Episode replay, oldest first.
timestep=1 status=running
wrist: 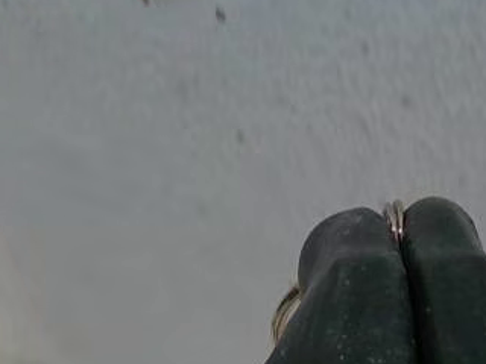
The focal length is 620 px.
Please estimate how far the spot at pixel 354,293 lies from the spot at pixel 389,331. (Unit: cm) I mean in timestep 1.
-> 0.6 cm.
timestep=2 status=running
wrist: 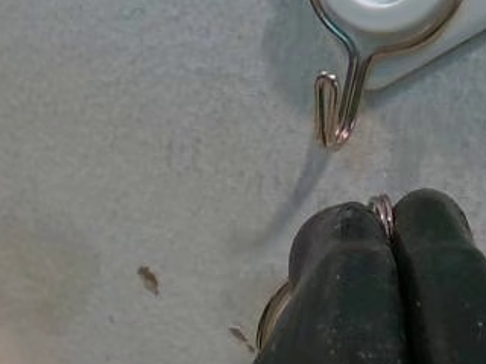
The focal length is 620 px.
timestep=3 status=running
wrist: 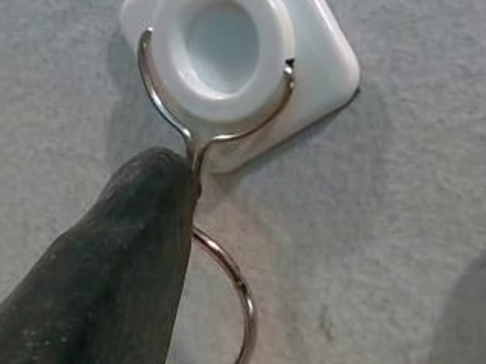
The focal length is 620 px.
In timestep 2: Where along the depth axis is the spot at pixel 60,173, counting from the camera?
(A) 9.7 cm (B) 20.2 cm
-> B
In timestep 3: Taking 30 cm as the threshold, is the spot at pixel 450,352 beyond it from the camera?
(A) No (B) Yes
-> A
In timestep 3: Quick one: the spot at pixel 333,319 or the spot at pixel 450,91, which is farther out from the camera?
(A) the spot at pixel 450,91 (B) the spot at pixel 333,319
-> B
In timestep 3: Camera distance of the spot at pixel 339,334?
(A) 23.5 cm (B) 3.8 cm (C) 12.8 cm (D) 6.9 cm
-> C
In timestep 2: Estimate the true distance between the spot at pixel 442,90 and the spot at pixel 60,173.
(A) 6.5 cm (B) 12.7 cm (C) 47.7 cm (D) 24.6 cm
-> B
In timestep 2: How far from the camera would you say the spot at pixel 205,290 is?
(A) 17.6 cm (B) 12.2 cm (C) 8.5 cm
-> A
